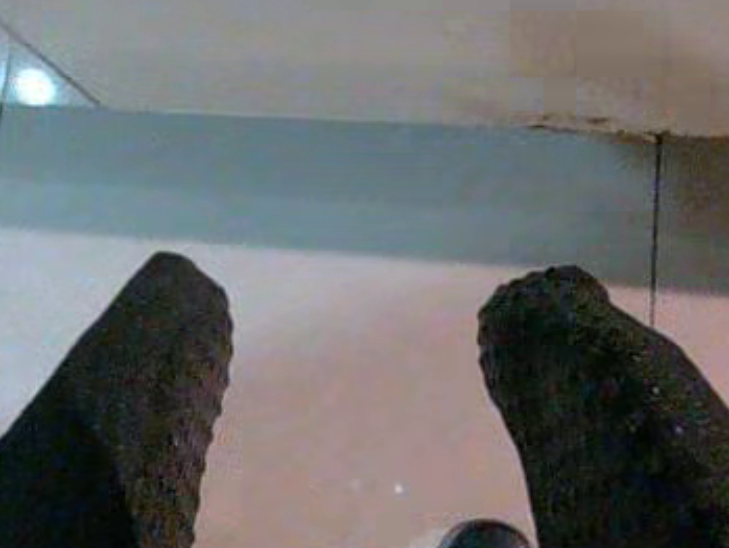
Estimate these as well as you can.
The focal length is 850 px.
(1) What is the distance between the camera and the spot at (x=508, y=258), in centimetres? Answer in a sentence.
Solution: The distance between the lens and the spot at (x=508, y=258) is 65.9 centimetres.
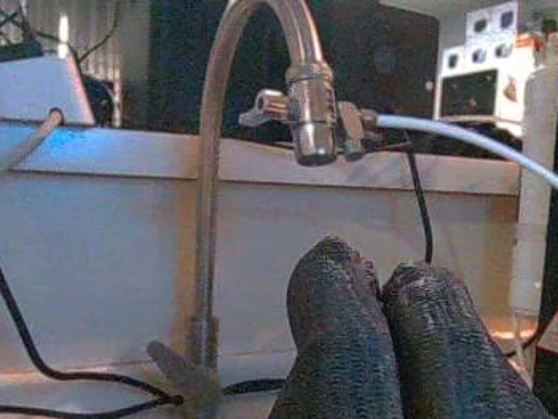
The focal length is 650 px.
(2) What is the distance between the camera and the spot at (x=37, y=145), in centimetres? Answer in a sentence.
Solution: The distance between the lens and the spot at (x=37, y=145) is 47.1 centimetres.
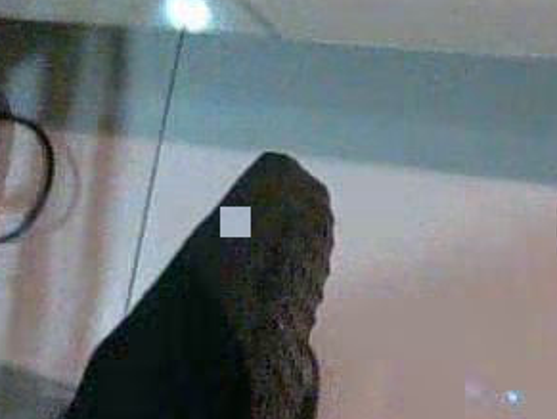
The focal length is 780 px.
(3) What is the distance between the camera and the spot at (x=180, y=73), in centimetres? Answer in a sentence.
Solution: The distance between the lens and the spot at (x=180, y=73) is 76.0 centimetres.
